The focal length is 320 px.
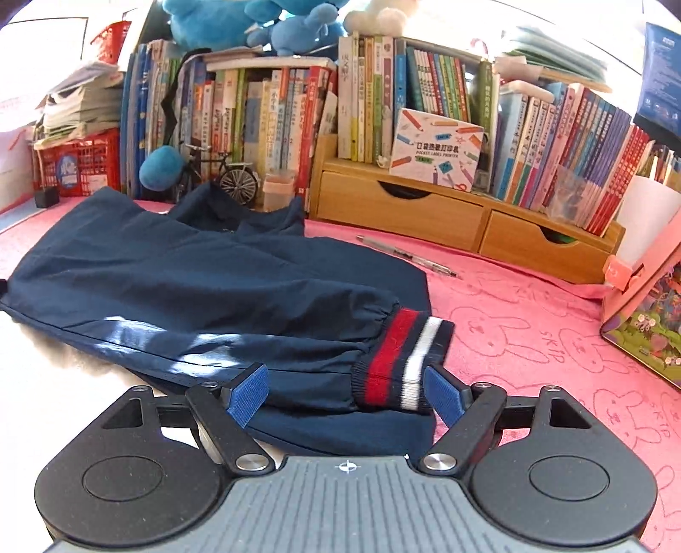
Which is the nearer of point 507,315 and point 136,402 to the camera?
point 136,402

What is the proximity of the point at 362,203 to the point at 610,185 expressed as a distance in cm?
41.3

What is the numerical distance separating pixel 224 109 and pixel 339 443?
0.490 meters

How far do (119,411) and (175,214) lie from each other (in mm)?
330

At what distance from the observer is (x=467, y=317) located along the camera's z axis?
307mm

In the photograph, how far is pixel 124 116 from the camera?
0.380m

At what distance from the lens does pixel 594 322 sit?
0.338 metres

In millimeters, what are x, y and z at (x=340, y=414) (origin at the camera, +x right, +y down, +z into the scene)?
(-4, 67, 170)

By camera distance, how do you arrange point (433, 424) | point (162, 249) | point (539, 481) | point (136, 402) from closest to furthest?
point (539, 481), point (136, 402), point (433, 424), point (162, 249)

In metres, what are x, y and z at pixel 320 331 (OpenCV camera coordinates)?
(-0.018, 0.026, 0.214)

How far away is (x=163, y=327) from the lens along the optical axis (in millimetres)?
195

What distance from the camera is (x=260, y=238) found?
29.4 centimetres

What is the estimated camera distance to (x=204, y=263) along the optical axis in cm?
27.7

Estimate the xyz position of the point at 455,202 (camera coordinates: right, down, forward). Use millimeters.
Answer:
(147, -124, 407)

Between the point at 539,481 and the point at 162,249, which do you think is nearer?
the point at 539,481

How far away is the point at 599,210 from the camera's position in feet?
1.268

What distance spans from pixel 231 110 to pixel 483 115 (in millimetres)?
388

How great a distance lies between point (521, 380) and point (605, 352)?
16.8cm

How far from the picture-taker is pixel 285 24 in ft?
1.121

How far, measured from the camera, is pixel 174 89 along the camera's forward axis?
0.379 m

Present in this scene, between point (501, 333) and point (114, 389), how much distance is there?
12.97 inches

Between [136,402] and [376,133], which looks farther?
[376,133]

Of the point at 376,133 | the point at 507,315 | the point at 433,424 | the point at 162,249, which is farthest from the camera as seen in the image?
the point at 376,133
